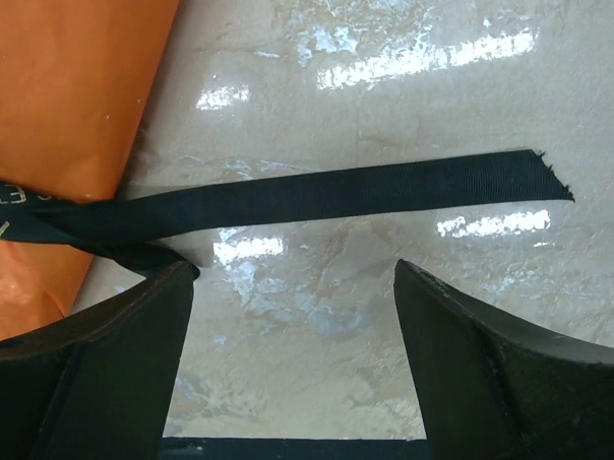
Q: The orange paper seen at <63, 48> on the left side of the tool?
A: yes
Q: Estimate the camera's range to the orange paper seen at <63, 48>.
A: 157mm
